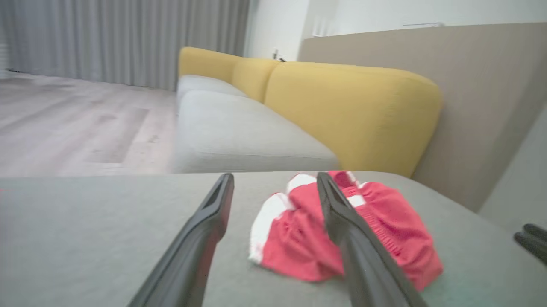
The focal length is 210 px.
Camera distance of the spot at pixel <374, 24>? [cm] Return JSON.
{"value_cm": 139.9}
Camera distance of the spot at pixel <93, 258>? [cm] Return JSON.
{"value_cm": 18.9}
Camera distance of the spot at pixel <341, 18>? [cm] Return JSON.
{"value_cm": 169.7}
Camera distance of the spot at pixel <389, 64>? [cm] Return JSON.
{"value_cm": 101.6}
